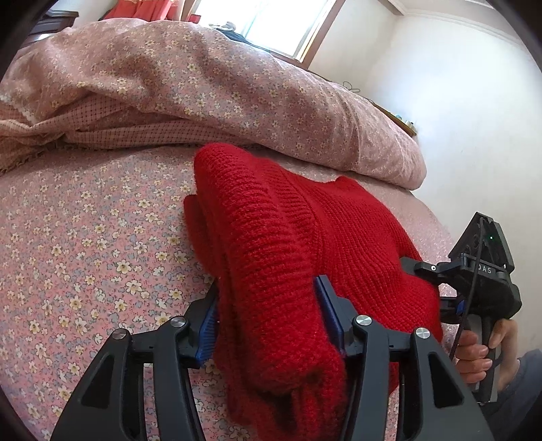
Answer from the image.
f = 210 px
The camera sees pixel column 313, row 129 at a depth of 30.8 centimeters.
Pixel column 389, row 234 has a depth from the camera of 18.6 centimeters.
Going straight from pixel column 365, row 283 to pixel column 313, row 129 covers 26.6 centimeters.
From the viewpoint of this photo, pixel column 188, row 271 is 14.8 centimeters away.
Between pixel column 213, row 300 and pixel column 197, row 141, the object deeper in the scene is pixel column 197, row 141.
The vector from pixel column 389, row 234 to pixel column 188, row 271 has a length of 18.8 centimeters.
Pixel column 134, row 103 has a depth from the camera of 16.2 centimeters.
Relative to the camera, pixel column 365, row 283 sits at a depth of 13.2 centimeters.
